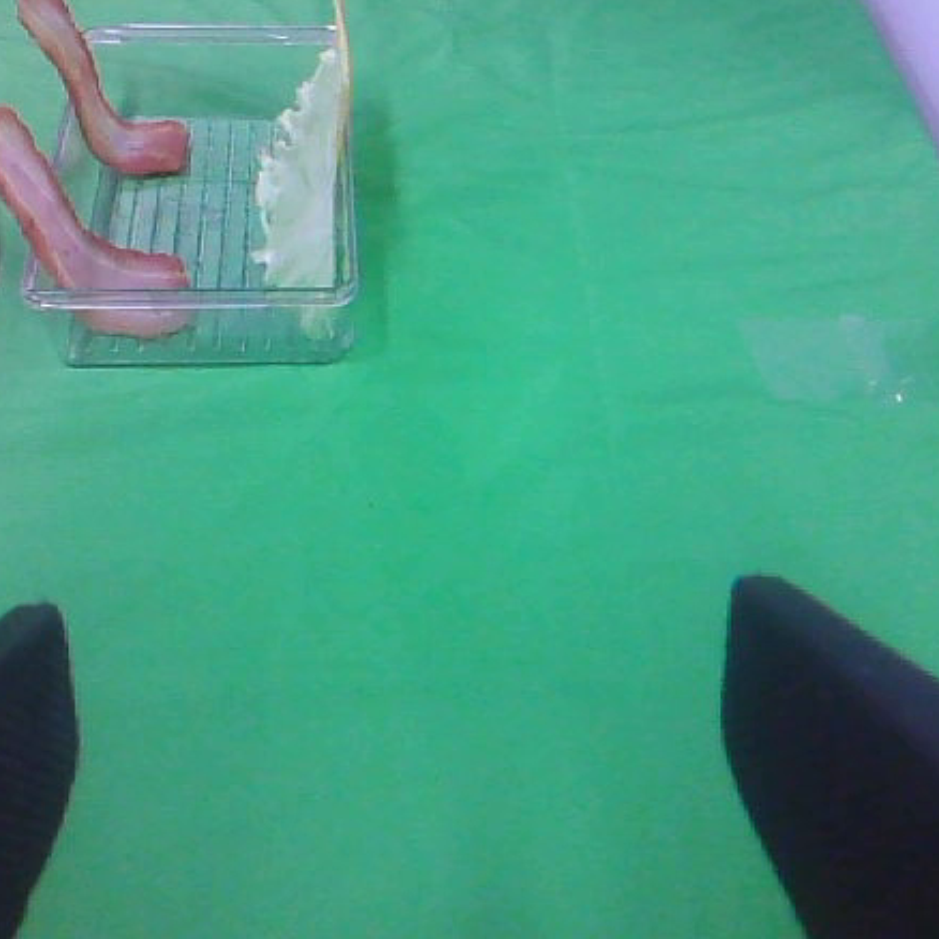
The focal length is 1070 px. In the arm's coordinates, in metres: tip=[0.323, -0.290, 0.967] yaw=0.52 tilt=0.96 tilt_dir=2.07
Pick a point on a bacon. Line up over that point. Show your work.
Bacon: pixel (52, 224)
Going straight down, the gripper lands: below the image
Offset right in the image: about -0.122 m
Offset up in the image: about 0.261 m
Image right, in the arm's axes = (cos(yaw), sin(yaw)) = (cos(0.52), sin(0.52)) = (0.868, 0.497)
Image up, in the arm's axes = (-sin(yaw), cos(yaw)) = (-0.497, 0.868)
Move = offset right * image right + offset up * image up = -0.122 * (0.868, 0.497) + 0.261 * (-0.497, 0.868) = (-0.236, 0.166) m
Target = tip + move = (0.323, -0.290) + (-0.236, 0.166) = (0.087, -0.124) m
Distance to move = sqrt((-0.236)^2 + 0.166^2) = 0.289 m
Lined up before moving (within 0.02 m)? 0.289 >= 0.02, so no
